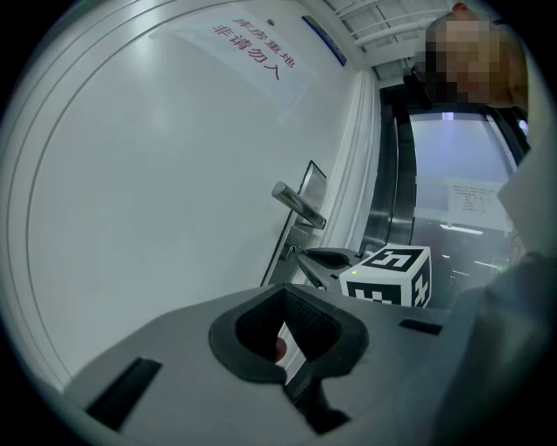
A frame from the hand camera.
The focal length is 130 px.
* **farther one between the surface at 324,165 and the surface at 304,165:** the surface at 324,165
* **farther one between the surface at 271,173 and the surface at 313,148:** the surface at 313,148
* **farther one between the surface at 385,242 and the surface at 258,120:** the surface at 385,242
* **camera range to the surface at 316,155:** 28.6 centimeters
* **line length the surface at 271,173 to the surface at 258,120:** 9.6 centimeters
